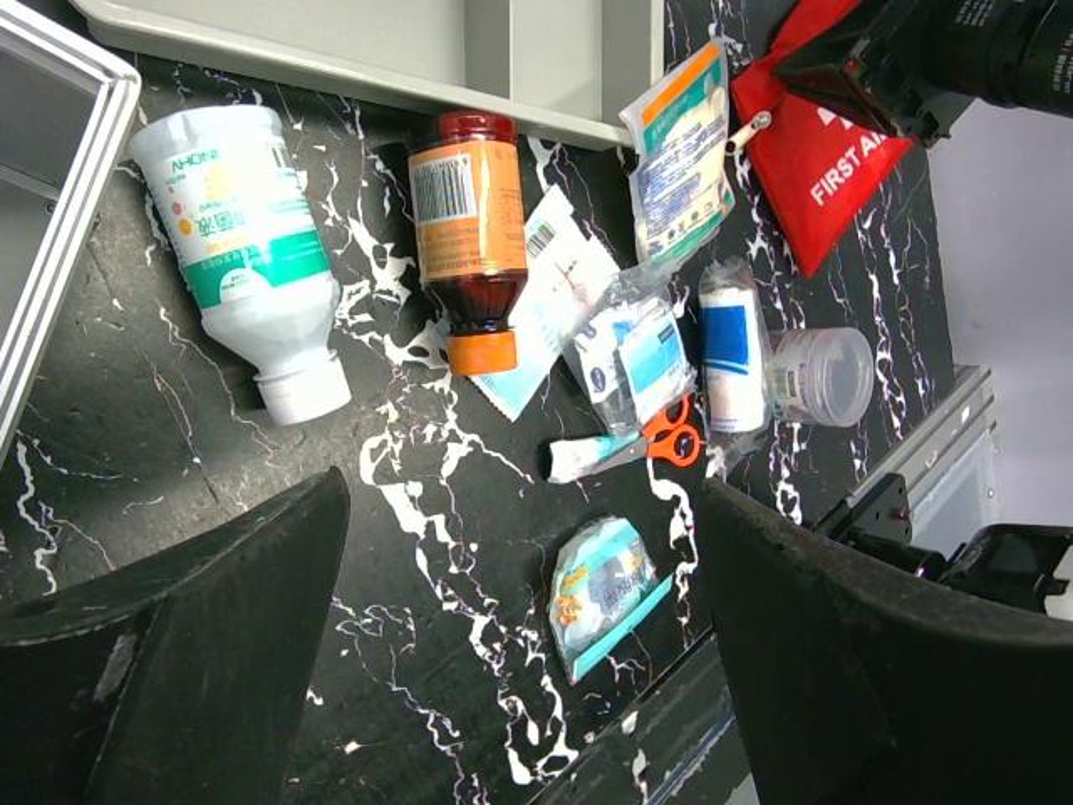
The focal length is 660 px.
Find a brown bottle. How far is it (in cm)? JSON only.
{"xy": [463, 168], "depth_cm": 24.2}
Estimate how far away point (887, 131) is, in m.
0.357
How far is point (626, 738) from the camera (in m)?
0.378
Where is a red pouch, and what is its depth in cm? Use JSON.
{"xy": [822, 166], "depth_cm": 41.3}
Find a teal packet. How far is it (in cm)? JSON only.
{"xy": [606, 586], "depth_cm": 34.0}
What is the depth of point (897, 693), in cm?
6.7
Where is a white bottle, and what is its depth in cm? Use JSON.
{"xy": [218, 168], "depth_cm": 19.3}
